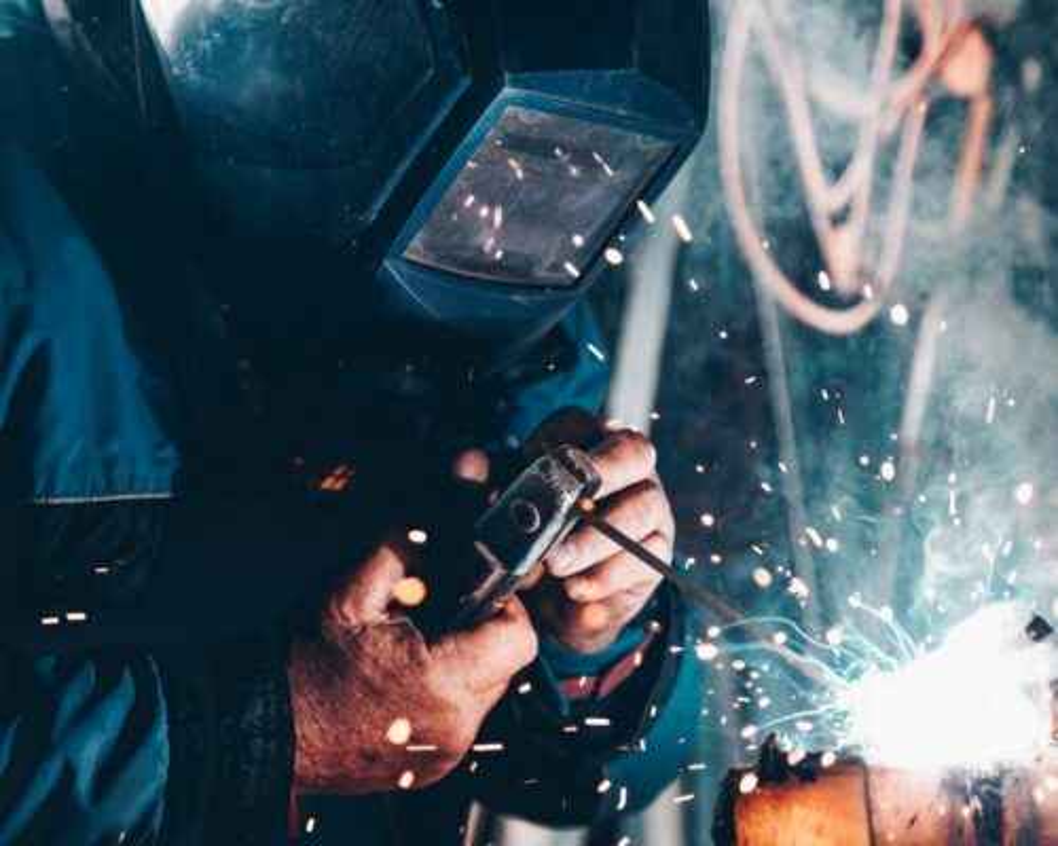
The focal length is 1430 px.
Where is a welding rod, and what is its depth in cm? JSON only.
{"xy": [707, 599], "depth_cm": 83.6}
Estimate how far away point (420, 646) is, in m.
0.799
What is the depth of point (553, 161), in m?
0.855
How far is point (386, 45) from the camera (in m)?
0.815
